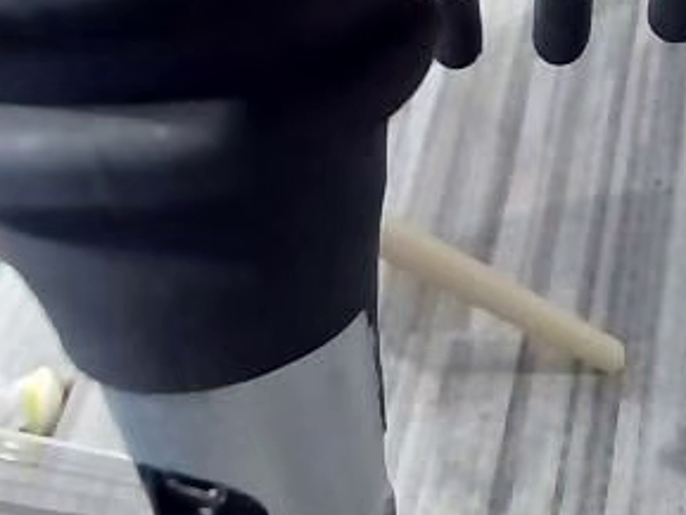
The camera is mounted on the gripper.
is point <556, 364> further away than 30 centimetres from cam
Yep.
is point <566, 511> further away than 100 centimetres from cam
Nope.
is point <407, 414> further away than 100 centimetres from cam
Nope.
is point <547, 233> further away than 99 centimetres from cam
Nope.
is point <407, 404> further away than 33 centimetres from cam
Yep.
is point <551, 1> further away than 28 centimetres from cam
Nope.
